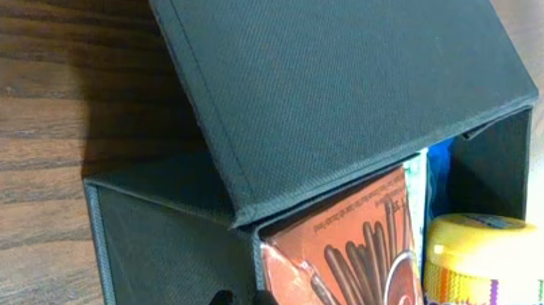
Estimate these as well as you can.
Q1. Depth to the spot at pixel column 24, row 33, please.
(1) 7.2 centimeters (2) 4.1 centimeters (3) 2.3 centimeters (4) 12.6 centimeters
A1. 4

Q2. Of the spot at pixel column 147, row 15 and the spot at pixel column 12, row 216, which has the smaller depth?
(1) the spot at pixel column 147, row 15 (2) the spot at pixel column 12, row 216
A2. 2

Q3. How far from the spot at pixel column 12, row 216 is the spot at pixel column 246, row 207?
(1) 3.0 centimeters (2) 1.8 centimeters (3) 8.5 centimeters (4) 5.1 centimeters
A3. 3

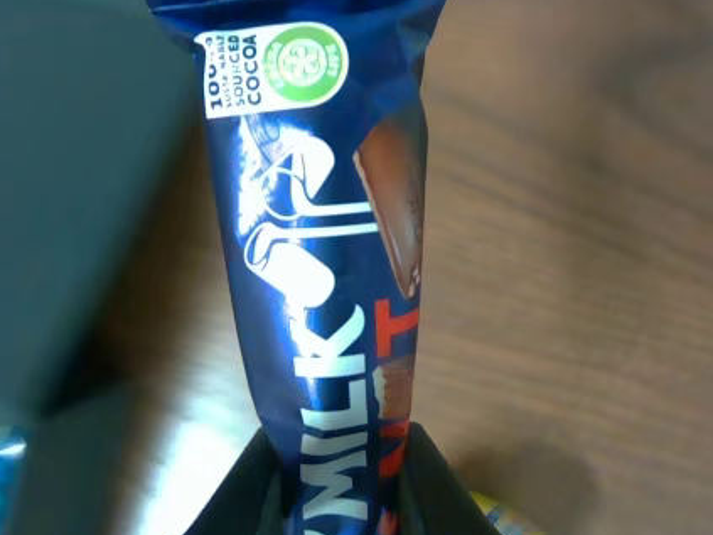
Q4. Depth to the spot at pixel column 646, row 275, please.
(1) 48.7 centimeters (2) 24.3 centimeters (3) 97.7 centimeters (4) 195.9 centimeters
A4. 2

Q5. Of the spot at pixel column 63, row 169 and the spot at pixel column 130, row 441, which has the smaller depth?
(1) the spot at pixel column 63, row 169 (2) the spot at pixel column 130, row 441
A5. 1

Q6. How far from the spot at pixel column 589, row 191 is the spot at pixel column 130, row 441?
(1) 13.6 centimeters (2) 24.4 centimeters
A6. 2

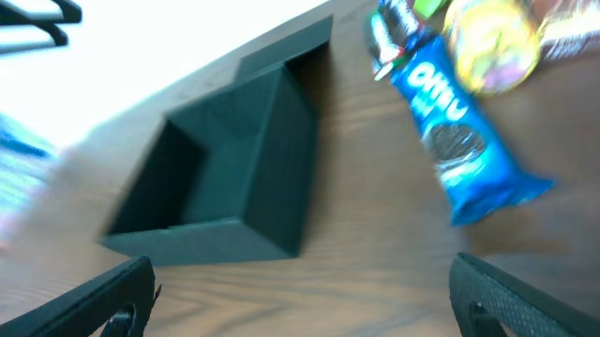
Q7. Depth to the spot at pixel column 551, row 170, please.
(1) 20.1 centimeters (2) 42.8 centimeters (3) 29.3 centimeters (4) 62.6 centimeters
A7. 1

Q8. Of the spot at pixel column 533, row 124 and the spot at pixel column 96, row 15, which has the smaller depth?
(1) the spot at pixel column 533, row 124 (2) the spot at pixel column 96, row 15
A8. 1

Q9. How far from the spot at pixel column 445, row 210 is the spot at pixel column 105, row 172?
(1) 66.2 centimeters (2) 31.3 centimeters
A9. 1

